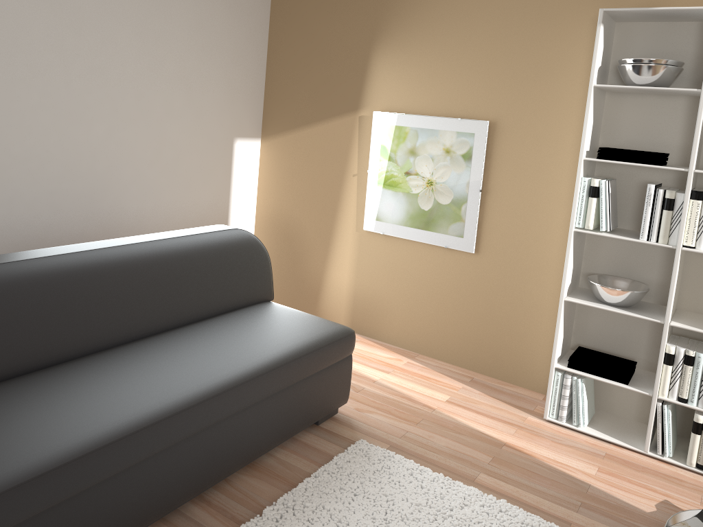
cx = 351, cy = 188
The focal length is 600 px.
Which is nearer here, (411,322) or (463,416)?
(463,416)

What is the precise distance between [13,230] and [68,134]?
1.94 ft

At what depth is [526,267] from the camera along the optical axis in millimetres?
3569

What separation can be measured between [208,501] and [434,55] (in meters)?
2.76

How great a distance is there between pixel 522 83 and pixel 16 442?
2.97 meters

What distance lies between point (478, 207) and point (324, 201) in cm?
118

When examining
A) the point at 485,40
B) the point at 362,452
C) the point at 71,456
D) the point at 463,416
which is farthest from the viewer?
the point at 485,40

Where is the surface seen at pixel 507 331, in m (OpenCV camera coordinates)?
(0.94, 0.86, 3.65)

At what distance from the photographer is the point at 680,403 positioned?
286cm

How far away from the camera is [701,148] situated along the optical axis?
9.92 ft

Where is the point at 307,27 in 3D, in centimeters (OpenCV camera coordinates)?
(-32, -116, 437)

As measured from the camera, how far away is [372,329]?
4.19 meters

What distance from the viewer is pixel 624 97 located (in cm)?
322

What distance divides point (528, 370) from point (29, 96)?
3177 millimetres

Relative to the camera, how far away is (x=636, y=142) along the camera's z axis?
3.20 metres

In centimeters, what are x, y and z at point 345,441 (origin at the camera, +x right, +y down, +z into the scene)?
(-3, 119, 285)

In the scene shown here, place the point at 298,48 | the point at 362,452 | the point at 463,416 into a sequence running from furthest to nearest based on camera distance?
the point at 298,48
the point at 463,416
the point at 362,452

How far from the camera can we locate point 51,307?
2345mm

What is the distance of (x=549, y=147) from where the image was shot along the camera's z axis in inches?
136

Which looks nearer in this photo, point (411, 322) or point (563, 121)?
point (563, 121)

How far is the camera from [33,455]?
68.3 inches

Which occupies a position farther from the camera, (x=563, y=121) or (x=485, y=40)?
(x=485, y=40)

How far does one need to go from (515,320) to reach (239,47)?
2636mm
